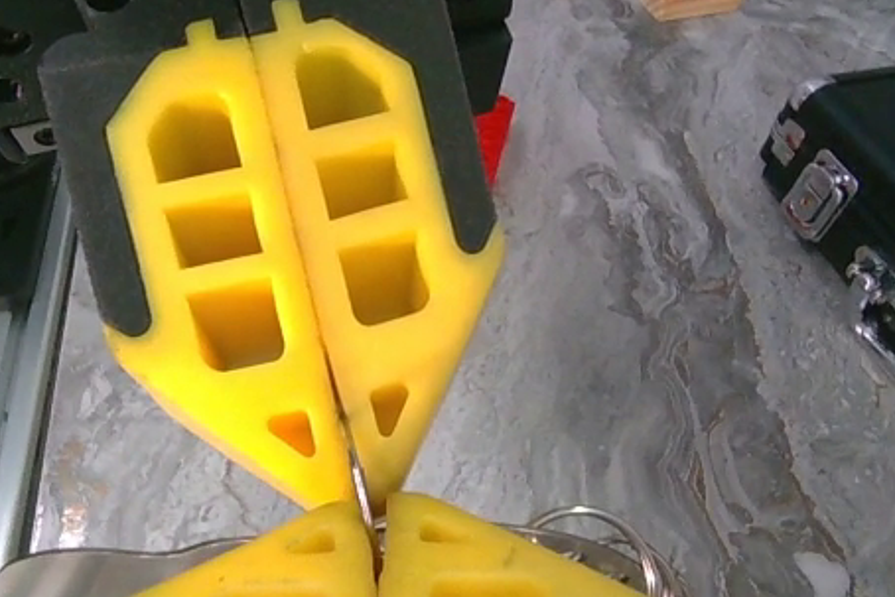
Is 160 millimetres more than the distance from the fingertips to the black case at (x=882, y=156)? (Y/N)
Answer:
N
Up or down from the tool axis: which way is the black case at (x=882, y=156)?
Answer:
down
